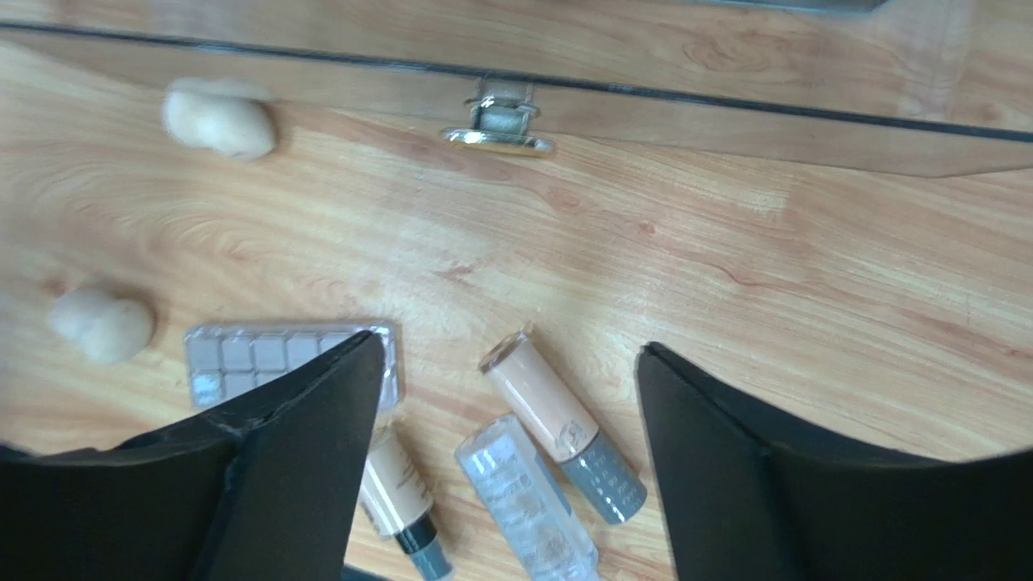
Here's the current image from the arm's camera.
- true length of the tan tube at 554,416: 7.4 cm
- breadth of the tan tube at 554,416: 3.1 cm
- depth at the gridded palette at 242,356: 31.2 cm
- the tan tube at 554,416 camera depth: 28.0 cm
